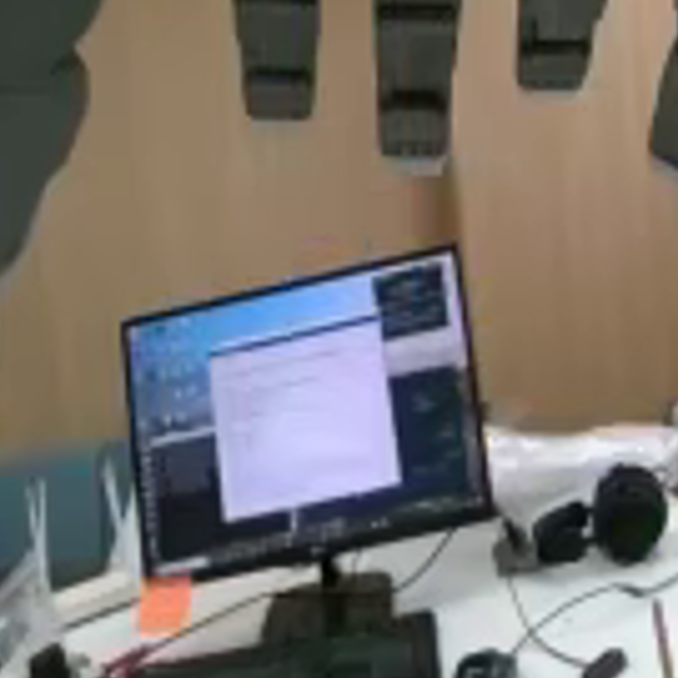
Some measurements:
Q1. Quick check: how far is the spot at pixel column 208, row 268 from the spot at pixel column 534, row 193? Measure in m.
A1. 1.23 metres

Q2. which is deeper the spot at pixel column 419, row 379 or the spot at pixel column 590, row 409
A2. the spot at pixel column 590, row 409

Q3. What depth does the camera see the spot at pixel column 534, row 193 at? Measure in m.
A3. 2.50 metres

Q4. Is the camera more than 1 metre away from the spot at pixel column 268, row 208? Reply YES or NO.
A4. YES

